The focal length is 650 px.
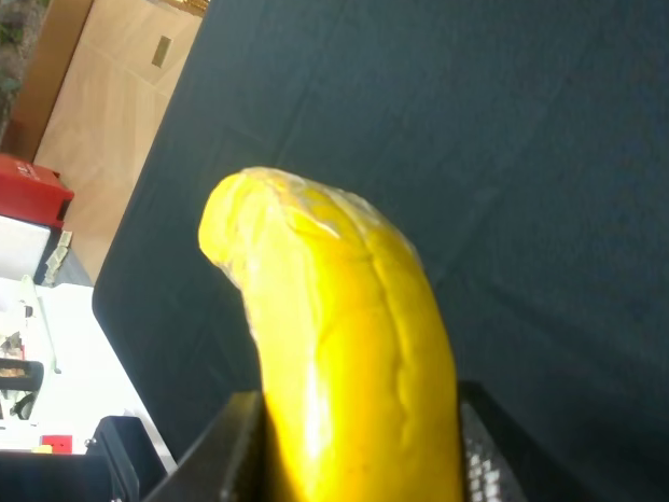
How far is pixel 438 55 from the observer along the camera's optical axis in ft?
1.28

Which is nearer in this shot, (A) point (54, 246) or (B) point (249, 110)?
(B) point (249, 110)

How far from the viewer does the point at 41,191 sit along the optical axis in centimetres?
290.9

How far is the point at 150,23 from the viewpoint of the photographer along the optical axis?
253.9 centimetres

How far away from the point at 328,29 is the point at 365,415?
1.386 ft

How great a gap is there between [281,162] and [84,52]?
9.552 ft

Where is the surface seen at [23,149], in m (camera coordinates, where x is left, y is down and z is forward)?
(1.610, -0.527, 3.423)

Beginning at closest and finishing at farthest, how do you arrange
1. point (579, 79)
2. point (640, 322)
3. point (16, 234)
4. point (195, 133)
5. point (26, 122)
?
point (640, 322)
point (579, 79)
point (195, 133)
point (16, 234)
point (26, 122)

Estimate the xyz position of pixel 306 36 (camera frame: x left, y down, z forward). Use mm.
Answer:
(21, -160, 492)

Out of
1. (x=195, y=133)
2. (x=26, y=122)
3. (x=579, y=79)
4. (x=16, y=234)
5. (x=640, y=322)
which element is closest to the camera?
(x=640, y=322)

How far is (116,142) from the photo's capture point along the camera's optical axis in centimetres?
256.3

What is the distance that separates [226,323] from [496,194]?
0.804 ft

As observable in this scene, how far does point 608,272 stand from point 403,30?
208 mm

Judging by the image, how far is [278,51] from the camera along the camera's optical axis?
1.693 feet

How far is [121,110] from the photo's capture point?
8.486ft

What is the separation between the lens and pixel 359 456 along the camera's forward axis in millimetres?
90

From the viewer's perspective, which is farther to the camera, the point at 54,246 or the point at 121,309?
the point at 54,246

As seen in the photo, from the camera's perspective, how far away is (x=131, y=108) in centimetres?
250.8

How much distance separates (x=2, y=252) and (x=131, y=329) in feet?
8.44

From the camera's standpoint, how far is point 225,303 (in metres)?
0.51

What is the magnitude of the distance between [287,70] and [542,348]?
0.979ft

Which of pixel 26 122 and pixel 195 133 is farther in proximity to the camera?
pixel 26 122

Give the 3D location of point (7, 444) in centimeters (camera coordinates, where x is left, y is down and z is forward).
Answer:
(65.0, 38.4, 131.3)
